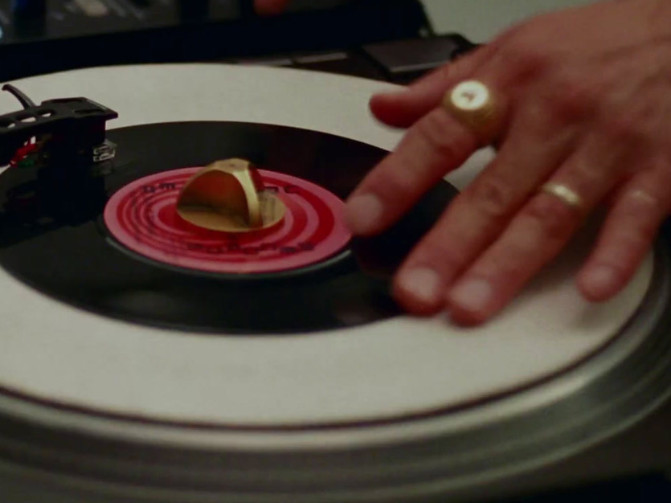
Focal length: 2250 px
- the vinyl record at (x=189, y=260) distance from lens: 81.0 cm
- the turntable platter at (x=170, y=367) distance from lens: 73.0 cm
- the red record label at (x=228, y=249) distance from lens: 82.6 cm
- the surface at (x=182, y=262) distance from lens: 80.7 cm
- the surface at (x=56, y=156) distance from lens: 86.1 cm
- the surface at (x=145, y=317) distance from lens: 76.2 cm
